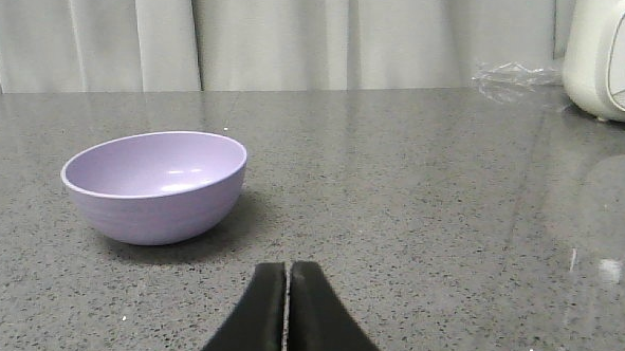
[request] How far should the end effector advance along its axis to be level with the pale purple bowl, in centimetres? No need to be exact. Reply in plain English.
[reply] Projected onto the approach axis, the distance from the fingertips to the pale purple bowl comes to 20 centimeters.
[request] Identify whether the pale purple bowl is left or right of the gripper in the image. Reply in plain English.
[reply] To grasp the pale purple bowl, the jaws have to slide left.
